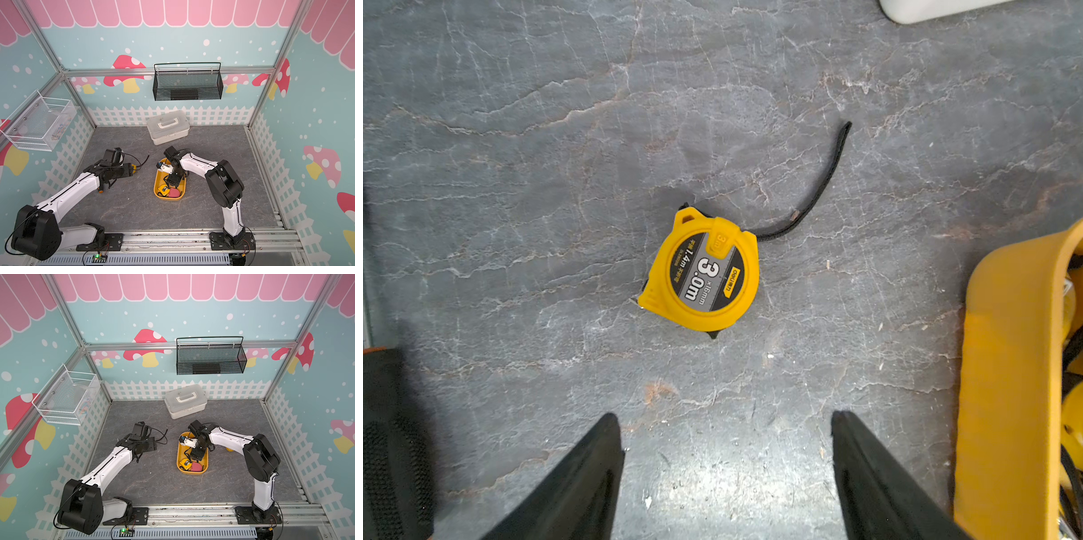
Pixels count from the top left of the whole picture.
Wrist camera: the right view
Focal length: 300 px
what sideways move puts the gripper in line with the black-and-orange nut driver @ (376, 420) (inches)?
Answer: 6.6 inches to the left
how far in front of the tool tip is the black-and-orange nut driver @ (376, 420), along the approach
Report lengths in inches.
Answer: 1.4 inches
